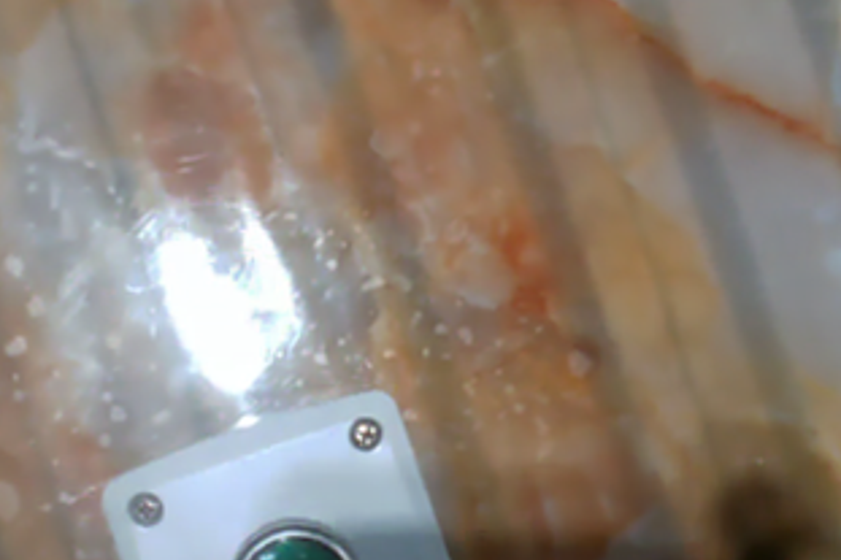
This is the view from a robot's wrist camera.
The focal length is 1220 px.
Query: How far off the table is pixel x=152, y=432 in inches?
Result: 0.0 in.
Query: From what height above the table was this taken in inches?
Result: 13.6 in.
